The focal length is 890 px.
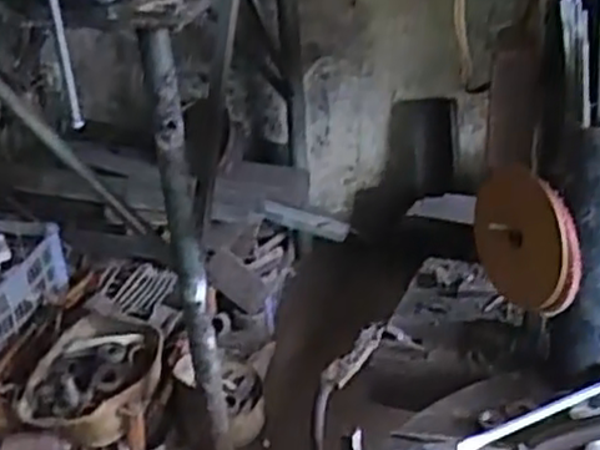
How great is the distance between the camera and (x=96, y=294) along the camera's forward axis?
1992 millimetres

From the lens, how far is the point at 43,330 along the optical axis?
1886 mm

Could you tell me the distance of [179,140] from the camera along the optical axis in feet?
4.605

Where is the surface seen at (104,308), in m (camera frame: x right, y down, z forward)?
(-0.410, 0.174, 1.888)

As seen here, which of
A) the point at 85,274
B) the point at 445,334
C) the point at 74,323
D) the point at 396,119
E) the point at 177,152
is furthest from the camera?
the point at 396,119

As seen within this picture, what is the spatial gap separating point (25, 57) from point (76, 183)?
357 millimetres

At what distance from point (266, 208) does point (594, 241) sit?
1.525 metres

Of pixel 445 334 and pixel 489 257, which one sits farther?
pixel 445 334

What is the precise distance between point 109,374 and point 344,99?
3.271ft

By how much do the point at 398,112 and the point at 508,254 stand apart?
167.9cm

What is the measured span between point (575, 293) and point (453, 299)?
0.205 meters

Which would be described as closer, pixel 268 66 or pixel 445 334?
pixel 445 334

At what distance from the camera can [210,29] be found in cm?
205.2

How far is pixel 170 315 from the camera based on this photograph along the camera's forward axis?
1.935 meters

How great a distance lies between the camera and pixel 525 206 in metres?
0.625

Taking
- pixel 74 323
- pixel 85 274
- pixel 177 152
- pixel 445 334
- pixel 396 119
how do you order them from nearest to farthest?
pixel 445 334
pixel 177 152
pixel 74 323
pixel 85 274
pixel 396 119

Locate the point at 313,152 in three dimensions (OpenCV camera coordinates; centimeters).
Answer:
(3.8, -19.8, 241.6)

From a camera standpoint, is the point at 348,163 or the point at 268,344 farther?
the point at 348,163

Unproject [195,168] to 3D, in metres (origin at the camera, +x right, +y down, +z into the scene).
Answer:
(-0.228, -0.123, 1.944)

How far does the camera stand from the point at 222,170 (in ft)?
7.106

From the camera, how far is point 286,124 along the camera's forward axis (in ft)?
7.603

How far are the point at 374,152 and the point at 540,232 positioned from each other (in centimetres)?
176.4

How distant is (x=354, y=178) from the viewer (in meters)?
2.434
